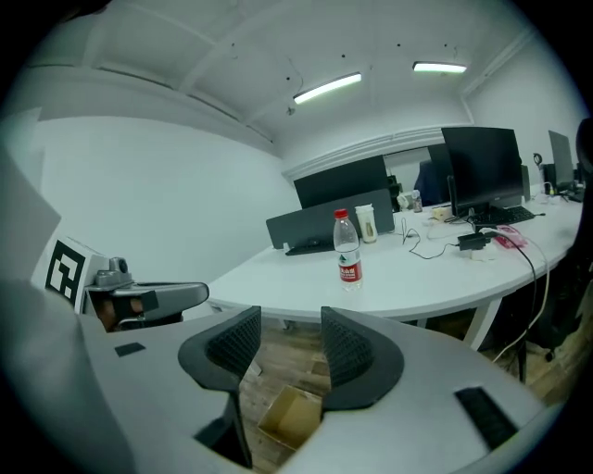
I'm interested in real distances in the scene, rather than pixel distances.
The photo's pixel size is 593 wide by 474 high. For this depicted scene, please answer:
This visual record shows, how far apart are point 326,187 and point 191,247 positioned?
1.35 metres

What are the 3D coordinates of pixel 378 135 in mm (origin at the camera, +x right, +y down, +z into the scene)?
(1779, -2188, 2389)

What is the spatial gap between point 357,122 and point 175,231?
12.616ft

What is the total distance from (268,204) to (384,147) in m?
2.83

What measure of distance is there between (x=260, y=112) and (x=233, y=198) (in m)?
2.00

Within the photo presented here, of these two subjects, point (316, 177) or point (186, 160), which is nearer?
point (316, 177)

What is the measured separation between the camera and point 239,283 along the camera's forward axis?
2.129 feet

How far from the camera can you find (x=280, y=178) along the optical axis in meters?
3.14

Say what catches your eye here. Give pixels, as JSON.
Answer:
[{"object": "small open cardboard box", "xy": [292, 417]}]

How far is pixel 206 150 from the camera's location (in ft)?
4.93

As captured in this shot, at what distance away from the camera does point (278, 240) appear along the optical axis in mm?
1019

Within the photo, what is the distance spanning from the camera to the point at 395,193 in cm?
244.1

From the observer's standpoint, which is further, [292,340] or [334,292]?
[292,340]

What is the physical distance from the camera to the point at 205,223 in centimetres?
139.1

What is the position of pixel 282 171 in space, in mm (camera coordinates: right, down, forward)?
(-352, -1622, 3306)

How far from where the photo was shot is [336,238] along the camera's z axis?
35.0 centimetres

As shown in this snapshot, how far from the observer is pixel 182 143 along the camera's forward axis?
119.5 centimetres

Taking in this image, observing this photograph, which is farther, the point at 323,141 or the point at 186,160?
the point at 323,141
